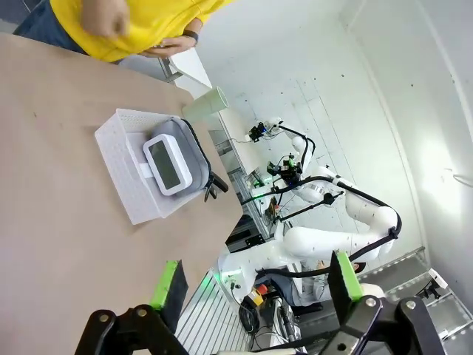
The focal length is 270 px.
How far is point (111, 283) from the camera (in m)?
0.37
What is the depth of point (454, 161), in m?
2.05
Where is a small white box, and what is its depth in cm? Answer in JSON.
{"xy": [122, 136], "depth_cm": 43.7}
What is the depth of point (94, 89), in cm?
50.1
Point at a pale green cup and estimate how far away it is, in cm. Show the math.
Position in the image: (212, 101)
Endpoints: (199, 97), (208, 115)
Apparent size = √((208 − 199)² + (115 − 97)²) = 20 px
Actual size ≈ 7.5 cm
Distance = focal length × actual size ÷ apparent size = 270 × 7.5 ÷ 20 = 101.2 cm
